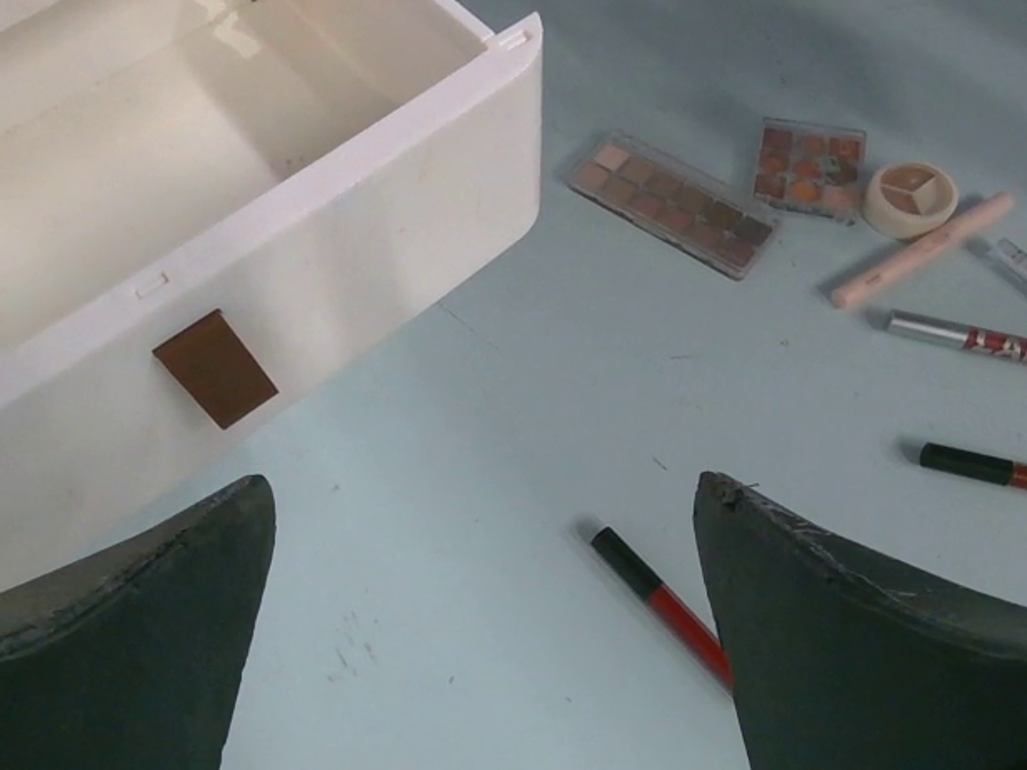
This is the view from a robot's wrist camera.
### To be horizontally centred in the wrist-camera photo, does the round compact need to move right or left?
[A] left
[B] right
[A]

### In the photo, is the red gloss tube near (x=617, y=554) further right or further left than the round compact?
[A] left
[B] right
[A]

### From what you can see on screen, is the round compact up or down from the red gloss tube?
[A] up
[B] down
[A]

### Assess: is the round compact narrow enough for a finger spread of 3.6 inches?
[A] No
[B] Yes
[B]

